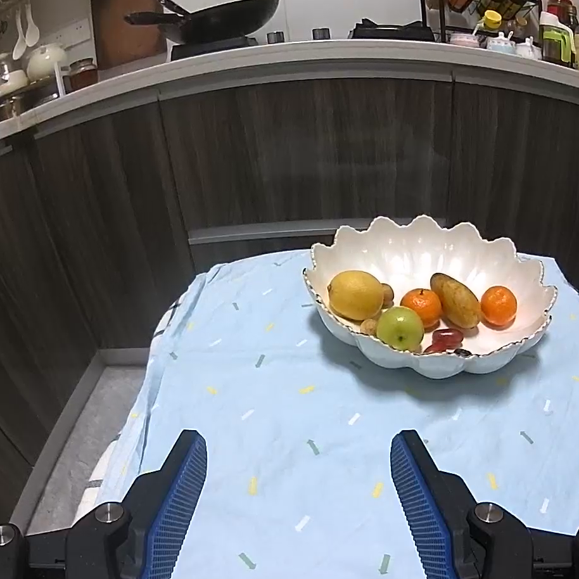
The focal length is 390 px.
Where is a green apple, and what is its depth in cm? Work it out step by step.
Location: (399, 326)
Edges: (377, 322), (423, 333)
Apparent size = sqrt((423 - 377)^2 + (333 - 322)^2) = 47 px
Physical size: about 4.7 cm
Depth = focal length * physical size / apparent size = 390 * 4.7 / 47 = 39.0 cm
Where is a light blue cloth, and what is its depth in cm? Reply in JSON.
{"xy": [561, 438], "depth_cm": 28.5}
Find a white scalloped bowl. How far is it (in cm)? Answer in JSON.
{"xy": [403, 257], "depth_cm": 50.3}
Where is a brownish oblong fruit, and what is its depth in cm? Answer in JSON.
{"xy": [462, 309], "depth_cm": 38.2}
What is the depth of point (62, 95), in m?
0.884
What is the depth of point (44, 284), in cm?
81.8
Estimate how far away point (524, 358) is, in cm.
36.5
